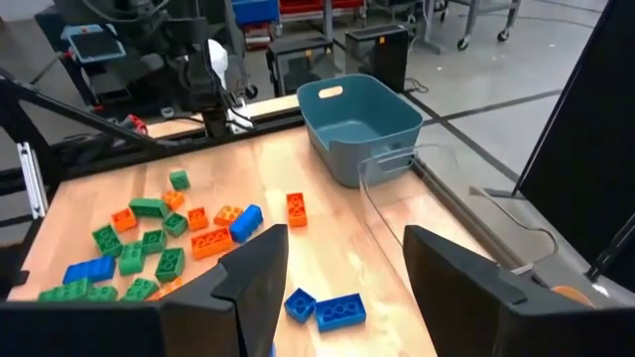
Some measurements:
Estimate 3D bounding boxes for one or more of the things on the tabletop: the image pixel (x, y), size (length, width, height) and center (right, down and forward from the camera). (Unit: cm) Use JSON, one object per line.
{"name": "blue toy brick", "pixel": [345, 310], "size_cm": [6.3, 3.5, 2.3], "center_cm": [3.0, 18.0, 42.7]}
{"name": "blue toy brick", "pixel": [103, 268], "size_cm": [7.0, 3.2, 2.3], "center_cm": [-35.2, 14.8, 50.1]}
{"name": "green toy brick", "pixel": [132, 258], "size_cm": [4.7, 3.5, 2.3], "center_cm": [-29.4, 13.0, 51.7]}
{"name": "green toy brick", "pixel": [153, 242], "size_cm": [3.7, 3.4, 2.2], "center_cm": [-27.1, 10.8, 54.2]}
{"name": "green toy brick", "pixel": [176, 224], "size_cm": [4.0, 3.4, 2.3], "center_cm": [-24.8, 8.5, 56.7]}
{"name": "orange toy brick", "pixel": [197, 219], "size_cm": [3.4, 3.1, 2.2], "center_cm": [-21.0, 7.5, 57.6]}
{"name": "orange toy brick", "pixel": [227, 214], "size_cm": [4.1, 3.1, 2.2], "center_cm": [-15.7, 7.1, 57.5]}

